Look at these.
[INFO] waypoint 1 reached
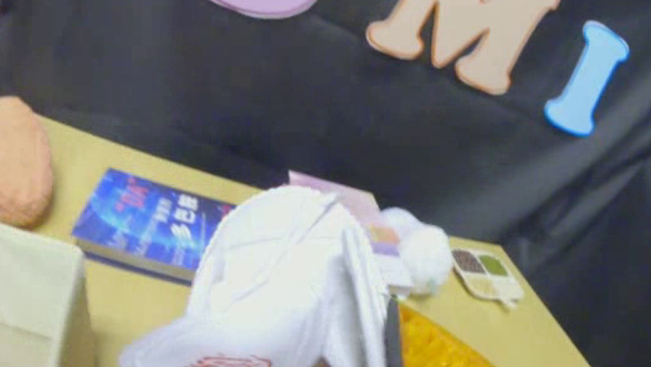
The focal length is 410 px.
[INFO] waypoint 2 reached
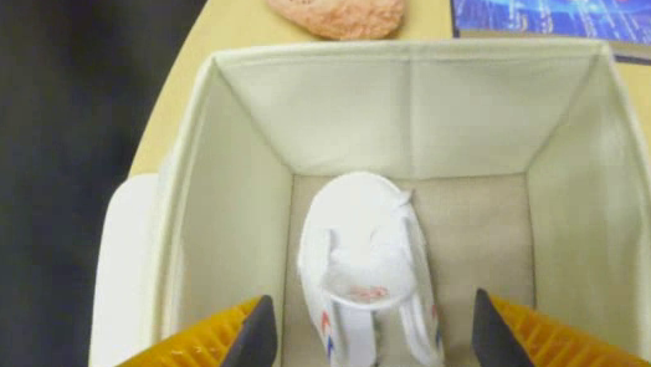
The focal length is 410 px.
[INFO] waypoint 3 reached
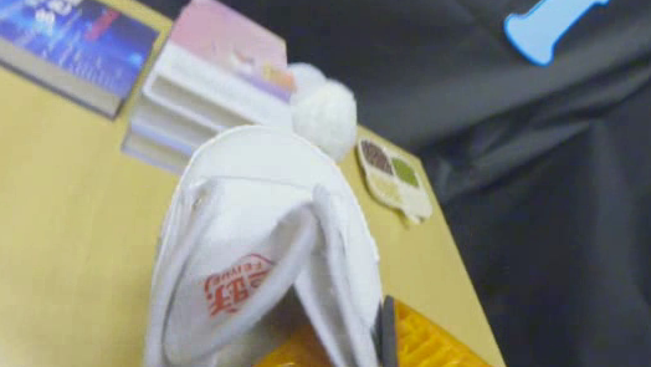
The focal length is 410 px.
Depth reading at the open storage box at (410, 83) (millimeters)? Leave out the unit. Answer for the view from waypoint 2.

199

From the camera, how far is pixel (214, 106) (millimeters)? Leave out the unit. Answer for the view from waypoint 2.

194

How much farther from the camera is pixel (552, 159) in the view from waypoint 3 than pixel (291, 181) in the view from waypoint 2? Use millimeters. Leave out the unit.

704

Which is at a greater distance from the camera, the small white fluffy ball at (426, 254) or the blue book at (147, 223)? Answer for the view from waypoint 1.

small white fluffy ball

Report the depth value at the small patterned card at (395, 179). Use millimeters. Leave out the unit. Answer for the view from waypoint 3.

704

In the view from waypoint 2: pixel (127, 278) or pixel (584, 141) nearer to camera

pixel (584, 141)

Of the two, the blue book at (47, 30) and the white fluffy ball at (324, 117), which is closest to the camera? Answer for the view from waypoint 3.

blue book

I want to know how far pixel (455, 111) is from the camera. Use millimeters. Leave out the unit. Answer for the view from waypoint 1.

847

